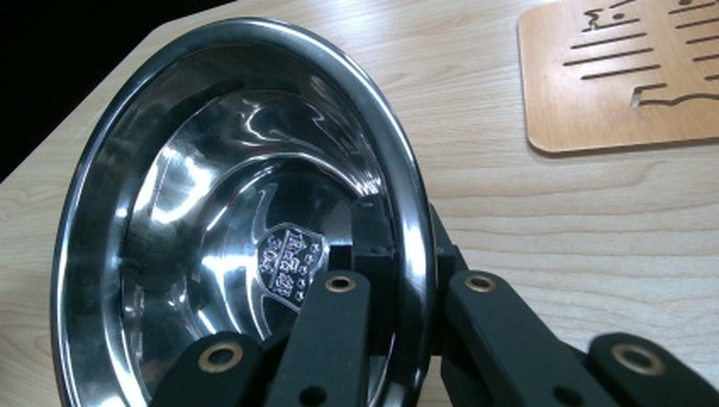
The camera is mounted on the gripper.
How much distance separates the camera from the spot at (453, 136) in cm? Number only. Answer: 21.3
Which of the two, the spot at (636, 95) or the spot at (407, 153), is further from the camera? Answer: spot at (636, 95)
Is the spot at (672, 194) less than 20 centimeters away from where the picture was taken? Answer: yes
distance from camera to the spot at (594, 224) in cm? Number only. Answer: 15.4
